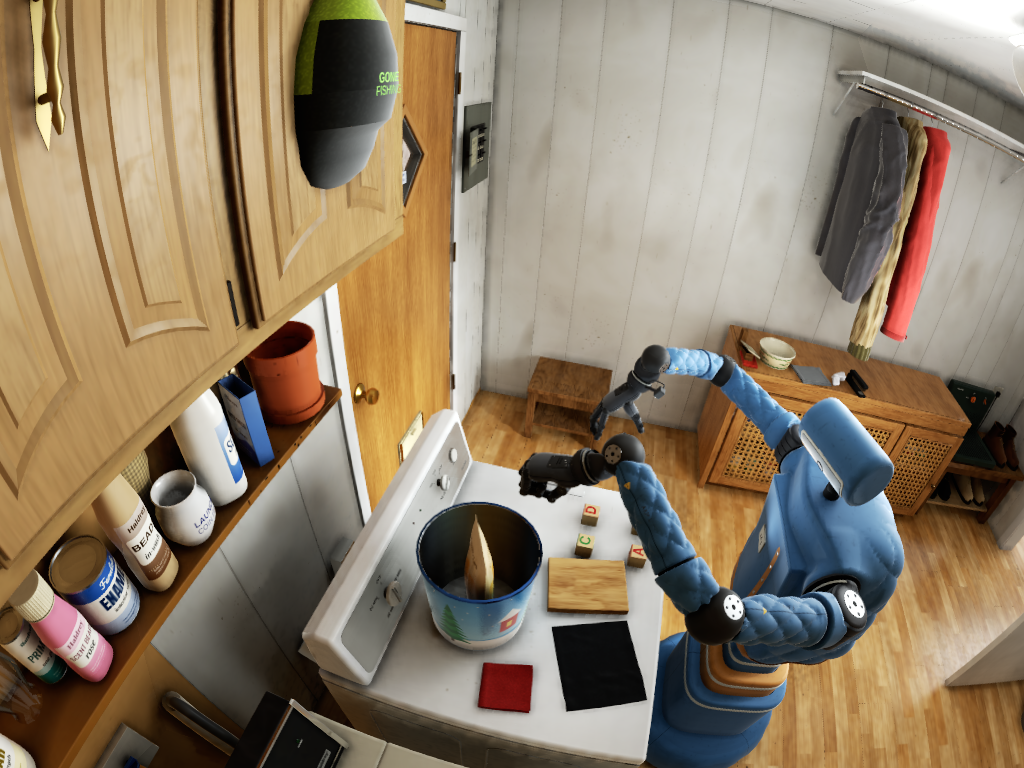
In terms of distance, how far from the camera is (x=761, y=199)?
7.045 ft

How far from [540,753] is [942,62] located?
114.67 inches

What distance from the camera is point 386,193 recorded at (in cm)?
79.4

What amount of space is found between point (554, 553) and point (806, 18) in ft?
7.905

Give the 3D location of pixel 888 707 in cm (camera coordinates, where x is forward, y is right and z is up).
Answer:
(146.6, 162.4, -139.5)

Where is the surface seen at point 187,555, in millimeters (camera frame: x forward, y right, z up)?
(693, -535, -283)

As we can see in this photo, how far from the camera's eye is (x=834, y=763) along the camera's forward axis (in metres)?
1.315

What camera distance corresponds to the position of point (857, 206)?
67.59 inches

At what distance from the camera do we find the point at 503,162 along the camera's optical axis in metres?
2.384

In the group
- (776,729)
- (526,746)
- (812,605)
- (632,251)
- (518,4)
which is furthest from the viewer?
(632,251)

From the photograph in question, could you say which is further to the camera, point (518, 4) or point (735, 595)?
point (518, 4)

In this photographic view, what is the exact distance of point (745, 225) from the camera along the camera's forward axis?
7.351ft

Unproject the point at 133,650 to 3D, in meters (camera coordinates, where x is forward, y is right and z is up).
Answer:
(0.535, -0.557, -0.392)

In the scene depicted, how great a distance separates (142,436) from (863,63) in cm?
277.2

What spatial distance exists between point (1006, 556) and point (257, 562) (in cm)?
397.6

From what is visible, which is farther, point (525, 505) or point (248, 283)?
point (525, 505)

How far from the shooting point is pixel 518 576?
1037mm

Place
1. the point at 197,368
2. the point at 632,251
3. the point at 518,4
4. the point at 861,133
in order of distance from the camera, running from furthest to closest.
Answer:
the point at 632,251
the point at 518,4
the point at 861,133
the point at 197,368

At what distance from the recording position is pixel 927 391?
2138 millimetres

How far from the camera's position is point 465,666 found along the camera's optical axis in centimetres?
91.6

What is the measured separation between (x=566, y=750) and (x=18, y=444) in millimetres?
956

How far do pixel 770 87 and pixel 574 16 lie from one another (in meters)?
0.947

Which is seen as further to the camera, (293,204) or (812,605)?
(812,605)
